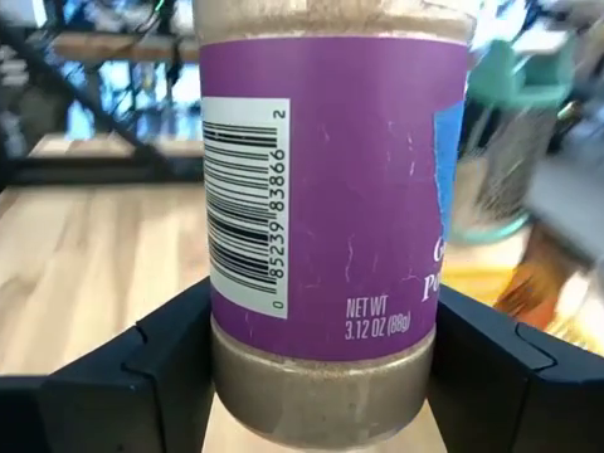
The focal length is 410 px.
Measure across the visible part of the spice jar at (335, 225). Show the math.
True size ~ 4.4 cm
Endpoints: (206, 225), (449, 225)
Size in the image = 449 - 206 = 243 px
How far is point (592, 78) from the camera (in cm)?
315.3
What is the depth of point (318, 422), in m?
0.071
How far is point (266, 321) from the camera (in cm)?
6.9
